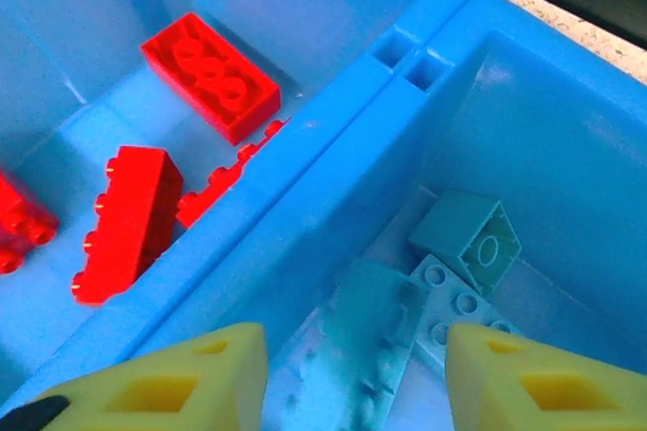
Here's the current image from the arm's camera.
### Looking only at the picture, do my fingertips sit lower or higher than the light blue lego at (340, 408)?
Higher

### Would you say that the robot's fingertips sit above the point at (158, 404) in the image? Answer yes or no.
Yes

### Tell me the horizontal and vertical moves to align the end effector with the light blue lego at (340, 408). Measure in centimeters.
Left: 0.4 cm, down: 7.0 cm

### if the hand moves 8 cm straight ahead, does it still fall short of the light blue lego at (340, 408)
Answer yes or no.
No

